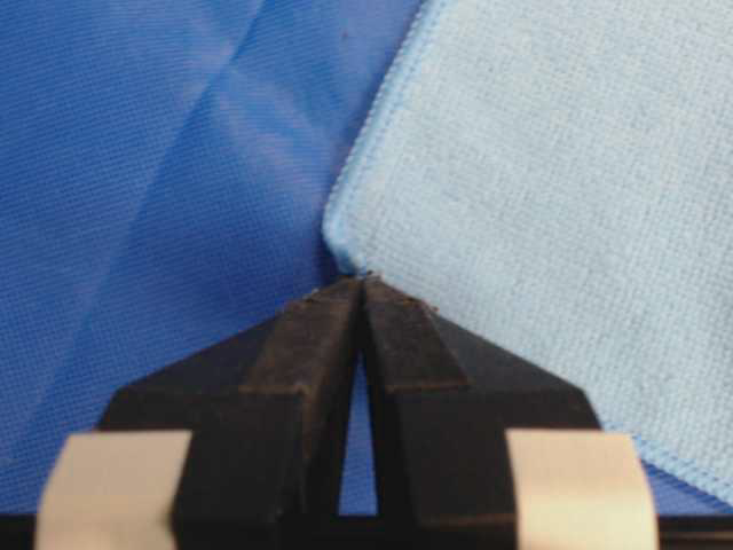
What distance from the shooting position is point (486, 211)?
16.6 centimetres

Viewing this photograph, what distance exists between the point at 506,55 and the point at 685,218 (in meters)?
0.056

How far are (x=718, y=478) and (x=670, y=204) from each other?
0.061 m

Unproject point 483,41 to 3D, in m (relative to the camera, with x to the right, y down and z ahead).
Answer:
(0.031, -0.055, 0.175)

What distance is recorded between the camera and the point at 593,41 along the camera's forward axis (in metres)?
0.174

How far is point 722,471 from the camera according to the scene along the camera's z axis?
6.09 inches

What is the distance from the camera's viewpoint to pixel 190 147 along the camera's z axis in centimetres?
16.7

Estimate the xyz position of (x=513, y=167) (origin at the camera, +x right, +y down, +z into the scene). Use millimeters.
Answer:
(37, -24, 168)

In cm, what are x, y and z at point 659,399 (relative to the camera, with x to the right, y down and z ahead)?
(6.6, 2.8, 15.8)

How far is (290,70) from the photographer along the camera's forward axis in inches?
6.88

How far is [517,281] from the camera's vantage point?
163 mm

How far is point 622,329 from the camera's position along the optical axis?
161 millimetres

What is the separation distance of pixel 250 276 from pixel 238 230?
0.011 meters

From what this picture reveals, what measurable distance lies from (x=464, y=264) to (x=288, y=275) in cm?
4.0

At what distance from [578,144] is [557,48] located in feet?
0.080

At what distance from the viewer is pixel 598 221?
0.165 m

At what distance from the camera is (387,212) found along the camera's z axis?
6.51 inches

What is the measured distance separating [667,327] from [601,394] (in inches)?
0.84
